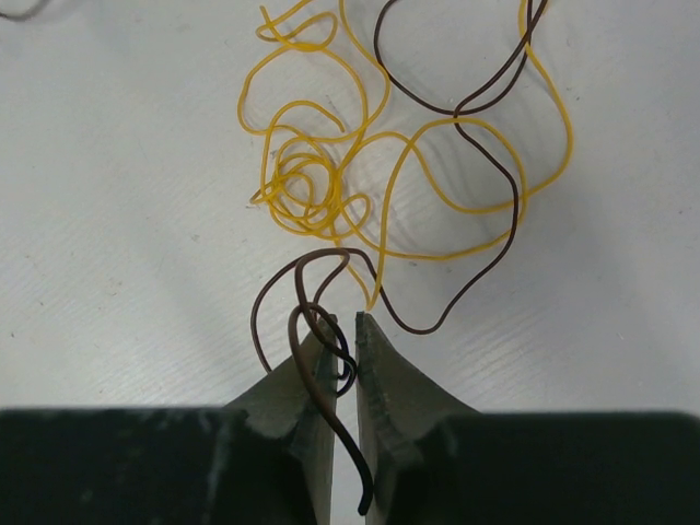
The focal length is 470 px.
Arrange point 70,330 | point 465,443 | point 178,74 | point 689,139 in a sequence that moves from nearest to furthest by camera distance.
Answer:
point 465,443 < point 689,139 < point 178,74 < point 70,330

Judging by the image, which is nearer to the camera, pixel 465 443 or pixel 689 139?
pixel 465 443

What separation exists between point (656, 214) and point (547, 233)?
0.152 ft

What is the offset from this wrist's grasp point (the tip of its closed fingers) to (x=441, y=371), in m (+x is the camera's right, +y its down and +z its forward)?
(0.048, 0.036, 0.079)

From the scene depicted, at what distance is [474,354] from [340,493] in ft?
0.337

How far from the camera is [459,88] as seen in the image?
0.212 meters

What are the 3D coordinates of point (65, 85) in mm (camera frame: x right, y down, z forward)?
(-152, -94, 246)

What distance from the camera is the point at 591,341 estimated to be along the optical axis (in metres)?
0.214

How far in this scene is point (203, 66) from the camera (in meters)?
0.231

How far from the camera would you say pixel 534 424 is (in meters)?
0.031

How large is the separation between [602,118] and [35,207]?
11.52 inches

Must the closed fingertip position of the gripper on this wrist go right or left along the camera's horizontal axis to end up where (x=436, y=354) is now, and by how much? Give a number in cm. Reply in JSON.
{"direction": "right", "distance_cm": 4.5}

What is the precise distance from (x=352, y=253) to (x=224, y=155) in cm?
8.1

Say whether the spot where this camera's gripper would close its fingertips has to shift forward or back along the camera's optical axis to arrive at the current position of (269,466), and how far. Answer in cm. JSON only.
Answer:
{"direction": "back", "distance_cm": 10.6}

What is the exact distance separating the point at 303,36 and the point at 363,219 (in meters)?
0.091

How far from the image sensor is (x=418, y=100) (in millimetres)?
215

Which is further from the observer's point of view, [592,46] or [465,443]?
[592,46]

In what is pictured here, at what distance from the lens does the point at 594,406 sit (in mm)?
217

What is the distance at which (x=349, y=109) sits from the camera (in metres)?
0.221

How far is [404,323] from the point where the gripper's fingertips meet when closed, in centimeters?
8.5

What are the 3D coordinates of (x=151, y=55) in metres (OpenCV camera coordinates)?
(-0.102, -0.106, 0.235)

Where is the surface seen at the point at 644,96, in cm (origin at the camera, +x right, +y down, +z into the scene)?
(12.6, -7.1, 20.0)

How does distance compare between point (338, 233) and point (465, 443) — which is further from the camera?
point (338, 233)

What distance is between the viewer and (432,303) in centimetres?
22.5

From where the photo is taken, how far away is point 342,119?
0.730 ft

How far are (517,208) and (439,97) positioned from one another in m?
0.062

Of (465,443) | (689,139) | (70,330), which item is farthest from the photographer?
(70,330)
